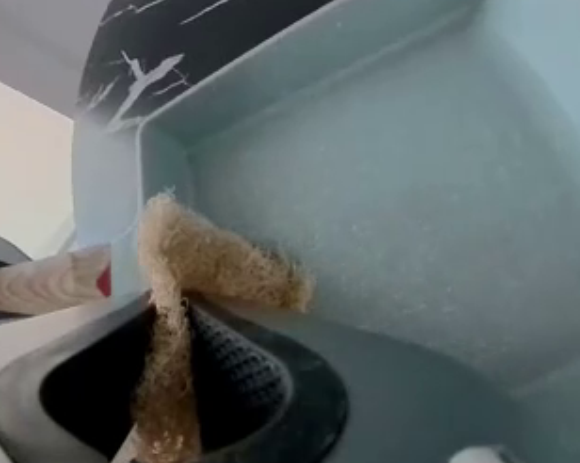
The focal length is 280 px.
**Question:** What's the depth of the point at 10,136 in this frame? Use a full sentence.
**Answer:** Measured from the camera, the point at 10,136 is 61.5 cm away.

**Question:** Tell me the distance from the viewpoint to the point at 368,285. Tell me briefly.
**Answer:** The point at 368,285 is at a depth of 12.0 cm.

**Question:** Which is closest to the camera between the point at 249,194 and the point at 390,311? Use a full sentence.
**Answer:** For the point at 249,194 versus the point at 390,311, closer to the camera is the point at 390,311.

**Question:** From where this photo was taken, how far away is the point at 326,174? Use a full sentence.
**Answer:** From where the picture was taken, the point at 326,174 is about 13.0 cm away.

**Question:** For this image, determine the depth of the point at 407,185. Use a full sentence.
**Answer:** Along the camera's viewing axis, the point at 407,185 is 12.0 cm out.

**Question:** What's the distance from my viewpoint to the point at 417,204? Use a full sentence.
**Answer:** Measured from the camera, the point at 417,204 is 11.8 cm away.

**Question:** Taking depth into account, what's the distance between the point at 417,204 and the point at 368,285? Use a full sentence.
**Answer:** Going straight from the point at 417,204 to the point at 368,285 covers 3.6 cm.

